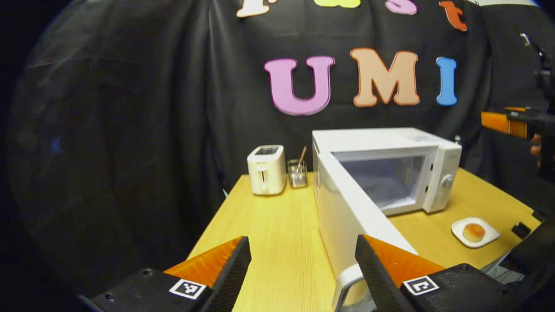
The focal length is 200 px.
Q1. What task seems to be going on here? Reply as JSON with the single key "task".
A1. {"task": "using a microwave, probably to heat the food on the plate"}

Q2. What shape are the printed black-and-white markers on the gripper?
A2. Square

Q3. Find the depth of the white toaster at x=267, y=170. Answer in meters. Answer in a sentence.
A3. The distance between the lens and the white toaster at x=267, y=170 is 0.741 metres.

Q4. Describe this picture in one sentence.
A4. A gripper with black and orange fingers reaches over a wooden table holding an open white microwave, a white toaster and a plate of food, with colorful letters on a black curtain behind.

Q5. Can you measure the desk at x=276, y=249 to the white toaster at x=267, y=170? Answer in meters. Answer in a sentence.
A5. The white toaster at x=267, y=170 lies at a distance from the desk at x=276, y=249 of about 0.346 metres.

